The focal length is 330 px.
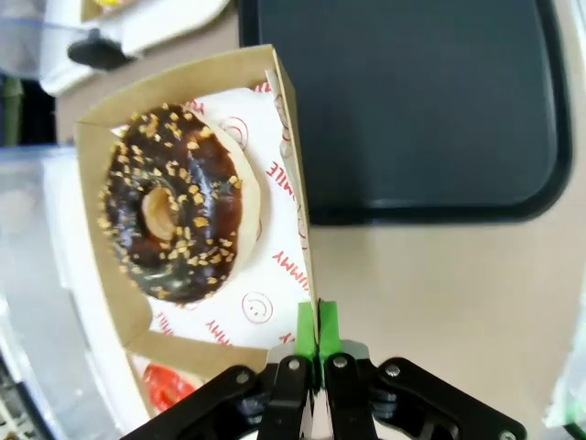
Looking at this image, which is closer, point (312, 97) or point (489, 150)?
point (489, 150)

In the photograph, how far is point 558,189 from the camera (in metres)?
0.20

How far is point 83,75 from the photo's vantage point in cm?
30.5

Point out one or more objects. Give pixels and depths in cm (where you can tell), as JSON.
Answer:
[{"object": "cardboard wall", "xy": [296, 156]}, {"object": "red-glazed donut", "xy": [162, 384], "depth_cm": 33.9}]

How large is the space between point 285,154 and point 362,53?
15.6 cm

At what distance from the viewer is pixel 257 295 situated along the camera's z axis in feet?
0.52

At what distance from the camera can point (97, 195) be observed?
16.2 centimetres

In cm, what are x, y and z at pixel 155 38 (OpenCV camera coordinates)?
(-13.0, -17.7, 26.1)

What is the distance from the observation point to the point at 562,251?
0.702 feet

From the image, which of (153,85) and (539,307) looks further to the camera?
(539,307)

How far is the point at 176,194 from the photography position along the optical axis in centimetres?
12.6

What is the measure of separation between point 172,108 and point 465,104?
210mm

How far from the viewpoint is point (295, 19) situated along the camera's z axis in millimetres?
244

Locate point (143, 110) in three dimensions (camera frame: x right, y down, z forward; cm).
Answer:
(-7.6, -5.8, 15.1)

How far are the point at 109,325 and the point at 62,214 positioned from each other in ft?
0.54

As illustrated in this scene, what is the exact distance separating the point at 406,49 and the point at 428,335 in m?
0.24

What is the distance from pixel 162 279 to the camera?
13.7cm

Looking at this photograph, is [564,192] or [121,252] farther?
[564,192]
